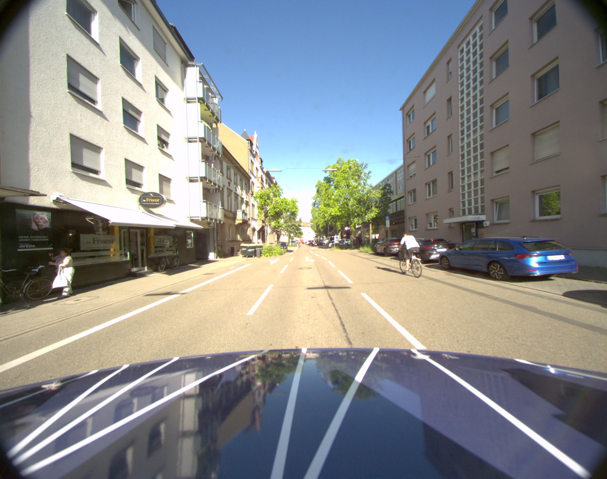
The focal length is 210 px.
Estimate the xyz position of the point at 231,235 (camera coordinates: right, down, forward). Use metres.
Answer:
(-8.20, -0.72, 23.82)

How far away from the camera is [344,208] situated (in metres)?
33.7

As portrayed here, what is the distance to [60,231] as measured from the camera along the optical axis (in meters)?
7.10

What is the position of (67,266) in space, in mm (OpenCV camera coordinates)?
(-7346, 761, 6589)

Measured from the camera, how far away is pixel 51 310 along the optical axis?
585 cm

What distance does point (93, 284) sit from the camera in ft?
26.6

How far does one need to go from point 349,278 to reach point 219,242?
14.6 metres

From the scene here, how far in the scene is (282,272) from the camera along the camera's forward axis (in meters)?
11.3

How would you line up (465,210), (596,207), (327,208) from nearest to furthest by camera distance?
(596,207) → (465,210) → (327,208)

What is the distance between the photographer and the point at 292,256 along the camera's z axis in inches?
870

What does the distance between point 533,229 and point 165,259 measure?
18.8 metres

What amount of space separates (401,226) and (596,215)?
2478 centimetres

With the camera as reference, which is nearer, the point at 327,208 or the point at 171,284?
the point at 171,284

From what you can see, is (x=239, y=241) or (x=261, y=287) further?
(x=239, y=241)

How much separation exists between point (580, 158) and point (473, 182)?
5622 millimetres

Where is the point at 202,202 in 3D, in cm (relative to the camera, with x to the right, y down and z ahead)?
(-828, -323, 1733)

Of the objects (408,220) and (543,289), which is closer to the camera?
(543,289)

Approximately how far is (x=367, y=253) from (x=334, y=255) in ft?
14.8

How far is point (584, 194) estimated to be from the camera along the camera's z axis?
8.28 m

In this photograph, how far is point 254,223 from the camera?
33524 mm

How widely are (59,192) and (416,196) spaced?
24.3m

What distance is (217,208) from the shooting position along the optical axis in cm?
1663

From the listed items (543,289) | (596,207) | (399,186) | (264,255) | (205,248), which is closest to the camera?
(543,289)
